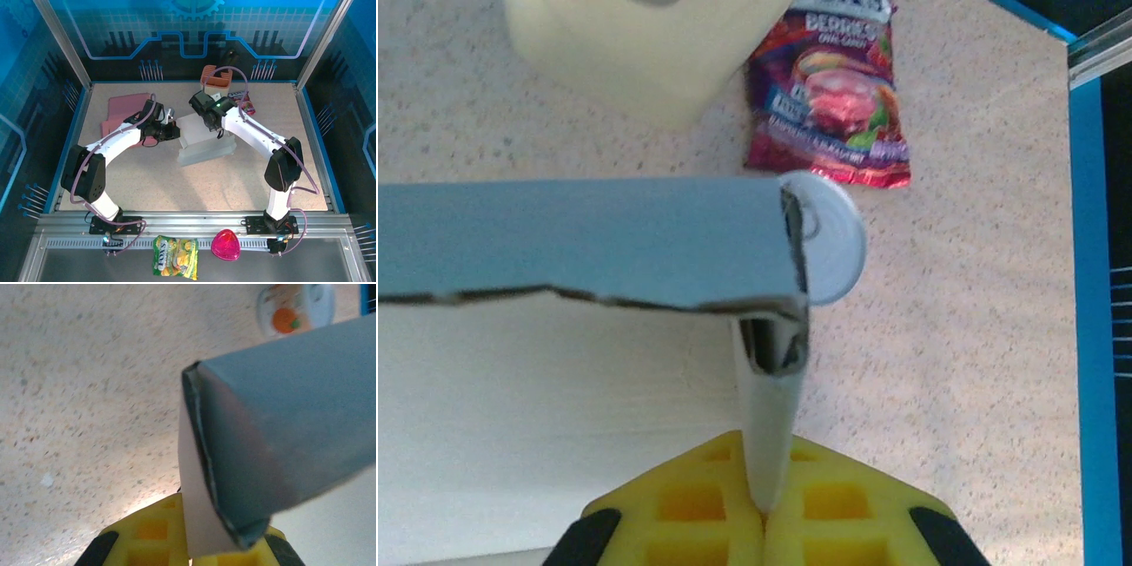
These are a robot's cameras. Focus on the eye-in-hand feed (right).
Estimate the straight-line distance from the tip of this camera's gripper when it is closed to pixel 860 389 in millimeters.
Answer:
250

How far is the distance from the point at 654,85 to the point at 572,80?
5.3cm

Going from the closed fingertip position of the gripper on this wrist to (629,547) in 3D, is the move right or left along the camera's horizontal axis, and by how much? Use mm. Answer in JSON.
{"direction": "left", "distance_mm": 17}

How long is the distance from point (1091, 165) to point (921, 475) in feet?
1.342

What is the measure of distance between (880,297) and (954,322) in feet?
0.257

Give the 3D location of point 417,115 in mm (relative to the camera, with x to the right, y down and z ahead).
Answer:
(-173, -88, 233)

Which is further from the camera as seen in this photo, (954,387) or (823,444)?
(954,387)

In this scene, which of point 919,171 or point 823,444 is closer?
point 823,444

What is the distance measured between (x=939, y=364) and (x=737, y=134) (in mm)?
235

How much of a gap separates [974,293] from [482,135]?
37.3cm

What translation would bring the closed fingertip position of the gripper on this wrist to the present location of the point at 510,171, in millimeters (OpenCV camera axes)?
(-135, -98, 156)

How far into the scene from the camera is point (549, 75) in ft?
0.850

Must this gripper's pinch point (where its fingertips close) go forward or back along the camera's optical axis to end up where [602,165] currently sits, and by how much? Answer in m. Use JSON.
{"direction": "forward", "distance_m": 0.177}

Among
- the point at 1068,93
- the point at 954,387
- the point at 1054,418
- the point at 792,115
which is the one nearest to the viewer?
the point at 792,115

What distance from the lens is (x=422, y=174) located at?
0.232 m

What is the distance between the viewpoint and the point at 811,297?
0.821 ft

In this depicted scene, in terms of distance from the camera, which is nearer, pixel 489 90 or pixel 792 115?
pixel 489 90

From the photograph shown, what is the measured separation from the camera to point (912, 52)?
39.3 centimetres

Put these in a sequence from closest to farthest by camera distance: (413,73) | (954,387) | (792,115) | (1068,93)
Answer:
(413,73)
(792,115)
(954,387)
(1068,93)

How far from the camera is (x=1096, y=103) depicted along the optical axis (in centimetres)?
52.8

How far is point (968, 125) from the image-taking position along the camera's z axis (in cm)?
41.2

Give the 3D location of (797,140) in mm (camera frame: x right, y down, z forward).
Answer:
(26, -96, 301)

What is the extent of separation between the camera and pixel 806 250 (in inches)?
9.92

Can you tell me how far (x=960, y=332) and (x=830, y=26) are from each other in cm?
25.2

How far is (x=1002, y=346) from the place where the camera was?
39.8 cm

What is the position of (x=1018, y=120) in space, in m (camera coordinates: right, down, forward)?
(0.255, -0.164, 0.445)

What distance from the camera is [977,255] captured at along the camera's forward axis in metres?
0.397
